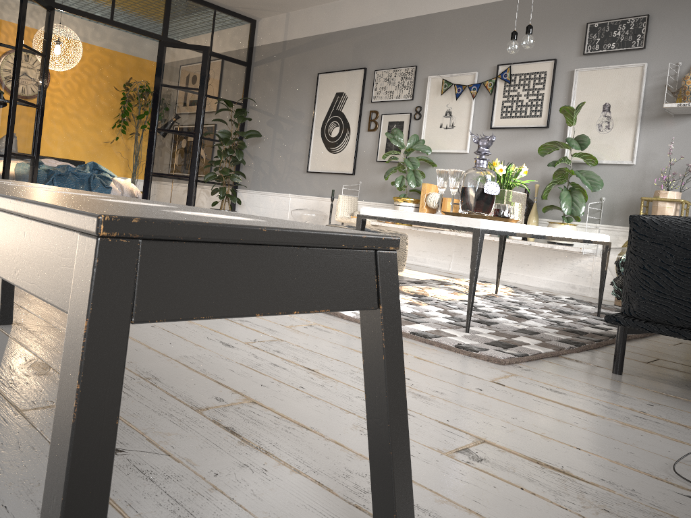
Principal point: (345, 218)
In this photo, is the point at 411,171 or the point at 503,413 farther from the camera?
the point at 411,171

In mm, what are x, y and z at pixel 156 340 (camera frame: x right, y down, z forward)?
(-602, 390, 1905)

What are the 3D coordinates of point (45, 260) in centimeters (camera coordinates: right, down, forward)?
(-29, 4, 57)

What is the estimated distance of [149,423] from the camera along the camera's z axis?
122cm

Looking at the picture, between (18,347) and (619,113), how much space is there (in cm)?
459

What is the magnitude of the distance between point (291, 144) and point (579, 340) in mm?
5551

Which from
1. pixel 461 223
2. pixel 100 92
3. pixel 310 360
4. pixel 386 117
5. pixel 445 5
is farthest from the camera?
pixel 100 92

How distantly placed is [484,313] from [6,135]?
514cm

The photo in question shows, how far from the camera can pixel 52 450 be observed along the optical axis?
482mm

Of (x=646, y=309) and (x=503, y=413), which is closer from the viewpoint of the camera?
(x=503, y=413)

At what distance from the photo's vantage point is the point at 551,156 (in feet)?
17.1

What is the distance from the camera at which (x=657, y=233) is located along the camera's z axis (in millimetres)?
2024

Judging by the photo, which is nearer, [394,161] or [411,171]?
[411,171]

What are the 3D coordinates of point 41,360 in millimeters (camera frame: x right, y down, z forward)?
(-797, 373, 1565)

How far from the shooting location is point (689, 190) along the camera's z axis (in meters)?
4.44

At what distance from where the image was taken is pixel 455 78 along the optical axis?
5.95 meters

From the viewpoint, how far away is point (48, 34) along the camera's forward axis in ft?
21.3

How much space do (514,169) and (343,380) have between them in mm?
2063

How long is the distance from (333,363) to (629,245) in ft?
3.74

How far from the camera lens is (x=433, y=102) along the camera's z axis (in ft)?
20.1

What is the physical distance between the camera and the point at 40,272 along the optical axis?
57 cm

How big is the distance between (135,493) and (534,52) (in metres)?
5.27

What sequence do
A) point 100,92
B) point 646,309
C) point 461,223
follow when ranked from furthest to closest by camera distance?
point 100,92 → point 461,223 → point 646,309
